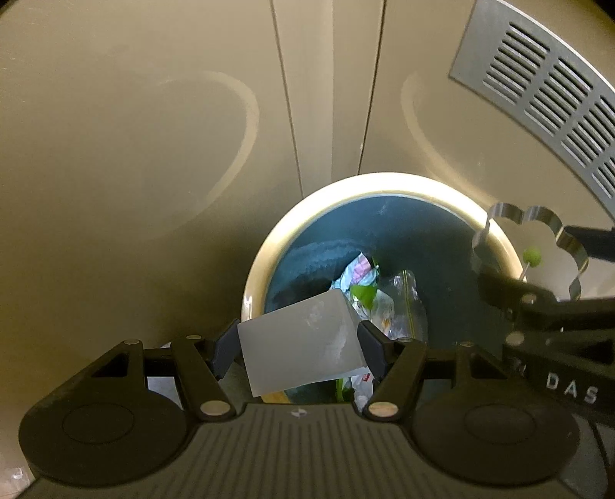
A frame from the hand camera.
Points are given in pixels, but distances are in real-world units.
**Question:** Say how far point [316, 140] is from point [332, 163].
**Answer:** 8.8 centimetres.

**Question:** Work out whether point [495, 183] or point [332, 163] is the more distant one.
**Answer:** Point [332, 163].

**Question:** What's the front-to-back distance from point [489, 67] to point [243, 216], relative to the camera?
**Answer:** 14.1 centimetres.

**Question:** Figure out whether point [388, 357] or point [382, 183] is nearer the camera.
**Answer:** Point [388, 357].

